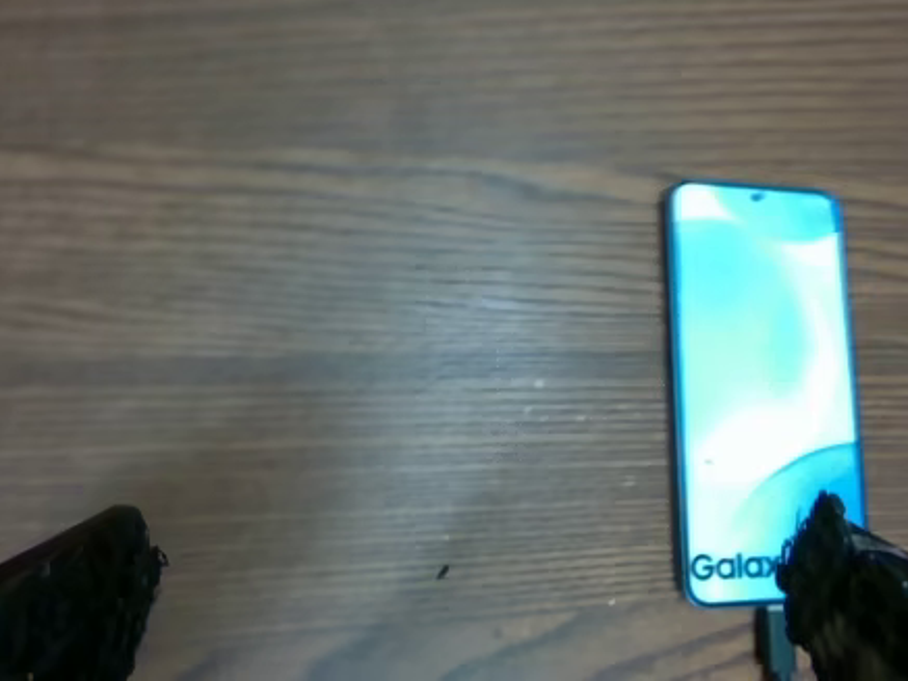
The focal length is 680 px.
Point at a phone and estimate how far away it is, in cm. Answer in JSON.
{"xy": [757, 248], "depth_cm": 26.3}
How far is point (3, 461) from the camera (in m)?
0.205
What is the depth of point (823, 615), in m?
0.093
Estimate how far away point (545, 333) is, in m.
0.248
